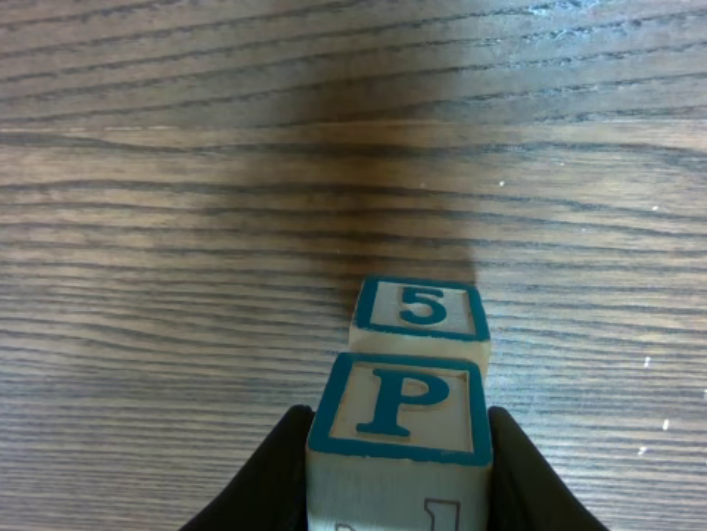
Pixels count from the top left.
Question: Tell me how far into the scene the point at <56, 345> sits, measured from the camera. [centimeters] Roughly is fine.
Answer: 15

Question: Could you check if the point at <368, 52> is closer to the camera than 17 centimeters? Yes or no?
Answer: yes

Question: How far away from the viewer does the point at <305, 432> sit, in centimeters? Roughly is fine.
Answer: 8

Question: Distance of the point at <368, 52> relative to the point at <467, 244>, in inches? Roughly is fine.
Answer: 2

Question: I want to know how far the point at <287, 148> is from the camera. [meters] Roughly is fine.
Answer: 0.12

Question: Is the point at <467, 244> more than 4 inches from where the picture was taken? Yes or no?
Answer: yes

